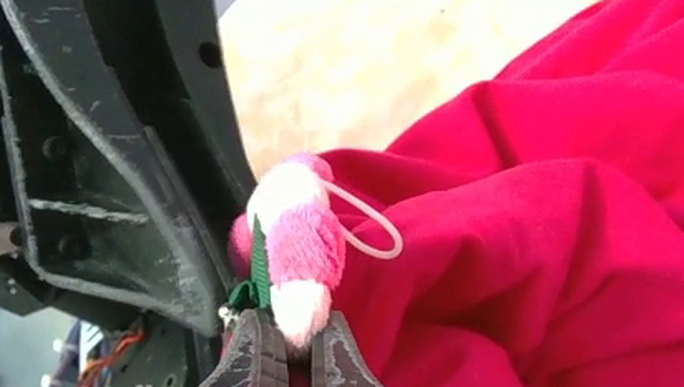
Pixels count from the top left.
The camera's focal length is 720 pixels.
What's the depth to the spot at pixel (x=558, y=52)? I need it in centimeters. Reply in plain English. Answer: Close to 29.7 cm.
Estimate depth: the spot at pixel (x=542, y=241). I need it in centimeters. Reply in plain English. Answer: Approximately 18.2 cm.
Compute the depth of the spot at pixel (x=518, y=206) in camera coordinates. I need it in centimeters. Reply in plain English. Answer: Its depth is about 18.3 cm.
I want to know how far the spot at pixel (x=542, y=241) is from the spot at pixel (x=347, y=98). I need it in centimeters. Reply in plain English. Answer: I'd say 27.1 cm.
